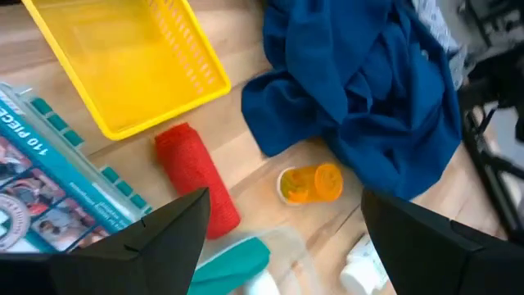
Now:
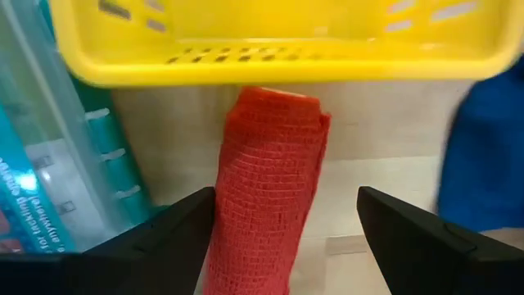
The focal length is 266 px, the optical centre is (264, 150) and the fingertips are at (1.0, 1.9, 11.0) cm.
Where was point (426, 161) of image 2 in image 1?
[246, 134]
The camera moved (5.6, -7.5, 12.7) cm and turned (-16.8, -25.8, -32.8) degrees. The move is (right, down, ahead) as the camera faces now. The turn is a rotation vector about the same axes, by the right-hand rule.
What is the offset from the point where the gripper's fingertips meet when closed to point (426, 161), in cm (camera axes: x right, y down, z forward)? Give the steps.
Same point in image 1: (246, 134)
Lens distortion: small
Corrected for the turn = (246, 134) rotated by (16.8, 25.8, 32.8) degrees = (407, 79)
Disparity in y = 79 − 161 = -82 px
Pixels from centre = 79 − 150 = -71 px
Depth = (focal length × move down − pixels from centre × move ahead) ÷ disparity = (266 × (-7.5) − (-71) × 12.7) ÷ (-82) = (-1995 − (-901.7)) ÷ (-82) = -1093.3 ÷ (-82) = 13.3 cm
Right of the camera = (x − centre x) × depth ÷ focal length = (426 − 264) × 13.3 ÷ 266 = 8.1 cm
Down from the camera = (y − centre y) × depth ÷ focal length = (161 − 150) × 13.3 ÷ 266 = 0.6 cm
From the fingertips = (right, down, depth) − fingertips = (8.1, 0.6, 13.3) − (1.0, 1.9, 11.0) = (7.1, -1.3, 2.3) cm
Between the fingers? no
